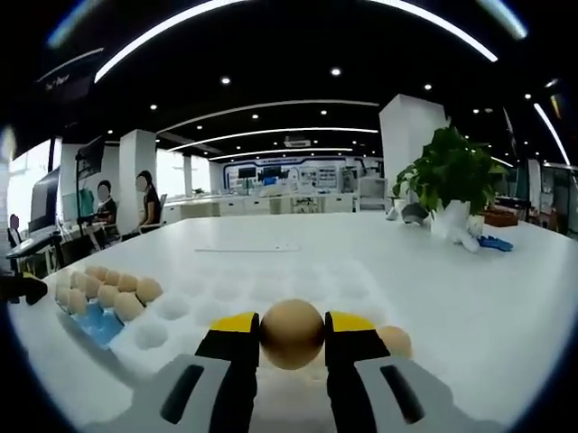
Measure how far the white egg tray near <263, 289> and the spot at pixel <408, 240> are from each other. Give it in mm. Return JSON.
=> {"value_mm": 462}
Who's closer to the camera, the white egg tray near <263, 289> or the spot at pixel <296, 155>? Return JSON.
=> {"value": "white egg tray near <263, 289>"}
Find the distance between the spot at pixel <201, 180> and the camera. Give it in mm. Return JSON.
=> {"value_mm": 5380}
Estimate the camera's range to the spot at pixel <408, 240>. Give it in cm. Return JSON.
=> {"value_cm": 49.3}
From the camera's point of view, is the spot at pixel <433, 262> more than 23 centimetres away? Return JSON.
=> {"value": true}
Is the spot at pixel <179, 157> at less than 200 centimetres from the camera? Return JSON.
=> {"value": false}
